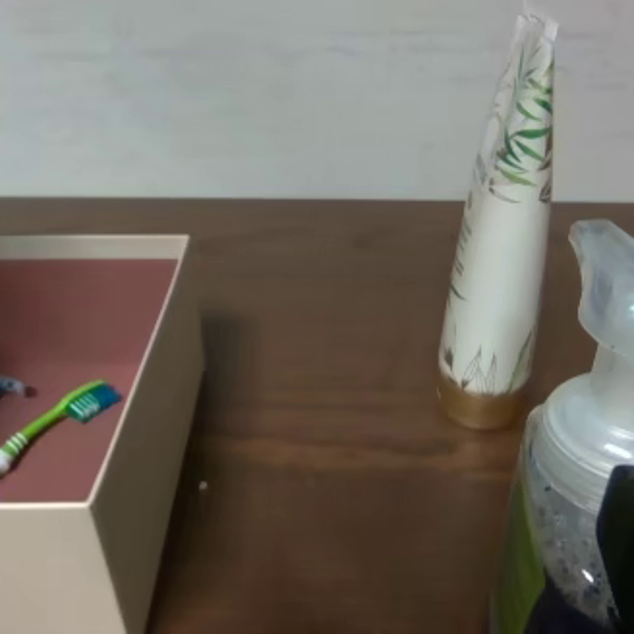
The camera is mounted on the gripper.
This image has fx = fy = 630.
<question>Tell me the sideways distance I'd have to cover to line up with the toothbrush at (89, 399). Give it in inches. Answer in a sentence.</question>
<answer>The sideways correction needed to align the end effector with the toothbrush at (89, 399) is 4.5 in to the left.</answer>
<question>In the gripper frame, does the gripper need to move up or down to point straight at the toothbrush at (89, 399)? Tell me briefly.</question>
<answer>Move down.</answer>
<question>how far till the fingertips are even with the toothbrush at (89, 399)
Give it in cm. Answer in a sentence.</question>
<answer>The toothbrush at (89, 399) lies ahead of the gripper tips, along the gripper axis, by 22.7 cm.</answer>
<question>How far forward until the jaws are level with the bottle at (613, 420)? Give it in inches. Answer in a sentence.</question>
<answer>The approach-axis offset between the TCP and the bottle at (613, 420) is 2.4 in.</answer>
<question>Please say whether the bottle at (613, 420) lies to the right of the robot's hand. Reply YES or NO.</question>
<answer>YES</answer>
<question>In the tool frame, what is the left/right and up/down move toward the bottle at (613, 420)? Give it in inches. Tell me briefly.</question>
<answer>Move 3.3 in to the right and 1.1 in down.</answer>
